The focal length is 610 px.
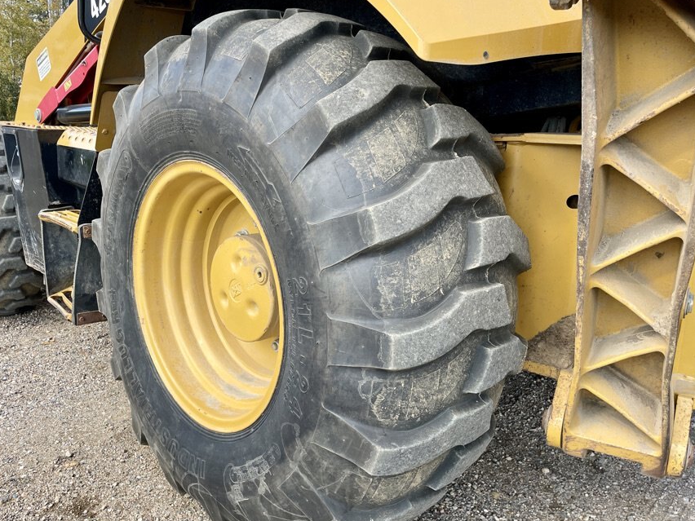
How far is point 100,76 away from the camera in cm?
245

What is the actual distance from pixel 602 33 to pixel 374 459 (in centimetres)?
96

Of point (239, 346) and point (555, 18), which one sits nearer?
point (555, 18)

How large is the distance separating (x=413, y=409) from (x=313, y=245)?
0.44 m

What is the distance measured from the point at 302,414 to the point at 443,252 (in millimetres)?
522

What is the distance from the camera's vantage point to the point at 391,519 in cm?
150

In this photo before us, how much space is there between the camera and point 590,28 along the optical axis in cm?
109

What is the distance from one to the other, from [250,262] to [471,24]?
874mm

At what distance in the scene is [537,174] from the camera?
1.59 meters

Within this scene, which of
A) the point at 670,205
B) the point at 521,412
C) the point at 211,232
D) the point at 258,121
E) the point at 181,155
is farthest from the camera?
the point at 521,412

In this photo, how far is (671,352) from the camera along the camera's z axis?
1.33 meters

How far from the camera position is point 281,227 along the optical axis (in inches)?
57.4

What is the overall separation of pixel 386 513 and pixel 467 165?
0.86 m

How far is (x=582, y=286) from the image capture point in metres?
1.35

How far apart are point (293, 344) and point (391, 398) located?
286 millimetres

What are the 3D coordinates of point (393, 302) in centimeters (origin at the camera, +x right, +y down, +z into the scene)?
(10, 9, 132)

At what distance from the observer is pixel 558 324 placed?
1648 millimetres

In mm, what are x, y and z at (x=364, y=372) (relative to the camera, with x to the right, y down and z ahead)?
(37, 248, 1351)

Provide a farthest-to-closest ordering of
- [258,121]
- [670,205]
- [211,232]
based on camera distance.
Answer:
[211,232] > [258,121] > [670,205]

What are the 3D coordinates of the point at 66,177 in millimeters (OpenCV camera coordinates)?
(-1554, -460, 3319)

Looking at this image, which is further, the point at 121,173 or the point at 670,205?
the point at 121,173

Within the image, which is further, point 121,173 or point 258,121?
point 121,173

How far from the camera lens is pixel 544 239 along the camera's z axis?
161 cm
